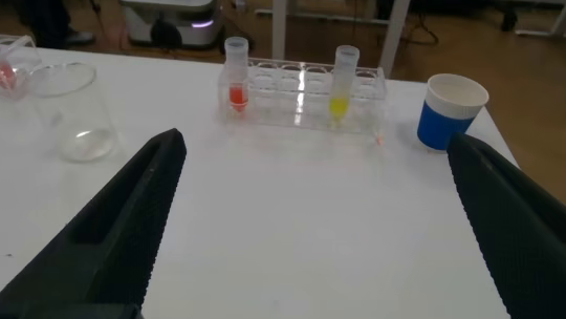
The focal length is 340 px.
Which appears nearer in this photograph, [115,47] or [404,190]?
[404,190]

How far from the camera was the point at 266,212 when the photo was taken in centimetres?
40.7

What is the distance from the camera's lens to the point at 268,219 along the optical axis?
15.72 inches

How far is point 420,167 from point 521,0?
3.576 metres

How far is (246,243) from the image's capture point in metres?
0.375

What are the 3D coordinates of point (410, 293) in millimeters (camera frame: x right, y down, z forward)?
(128, 135, 339)

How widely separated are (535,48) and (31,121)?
9.961ft

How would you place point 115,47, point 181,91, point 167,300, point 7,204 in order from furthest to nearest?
point 115,47, point 181,91, point 7,204, point 167,300

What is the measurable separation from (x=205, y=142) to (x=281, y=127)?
115 millimetres

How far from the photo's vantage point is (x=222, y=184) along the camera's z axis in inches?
17.19

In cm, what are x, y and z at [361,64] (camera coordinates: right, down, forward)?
(50.0, -60.6, 215.7)

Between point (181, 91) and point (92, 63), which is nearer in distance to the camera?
point (181, 91)

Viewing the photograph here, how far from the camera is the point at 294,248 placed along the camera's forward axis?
373 mm

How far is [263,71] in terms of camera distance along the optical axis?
1.658ft

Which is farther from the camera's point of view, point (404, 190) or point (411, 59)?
point (411, 59)

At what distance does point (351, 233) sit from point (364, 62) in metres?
1.983

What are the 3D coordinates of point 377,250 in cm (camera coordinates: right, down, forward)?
(10.5, 10.0, 37.4)

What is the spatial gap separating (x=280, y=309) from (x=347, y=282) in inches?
2.89

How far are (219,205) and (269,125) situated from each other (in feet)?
0.543

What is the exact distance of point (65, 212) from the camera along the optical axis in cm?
39.7

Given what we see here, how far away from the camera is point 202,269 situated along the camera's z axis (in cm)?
35.3

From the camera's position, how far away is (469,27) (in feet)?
8.716

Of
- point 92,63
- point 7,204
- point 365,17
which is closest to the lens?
point 7,204
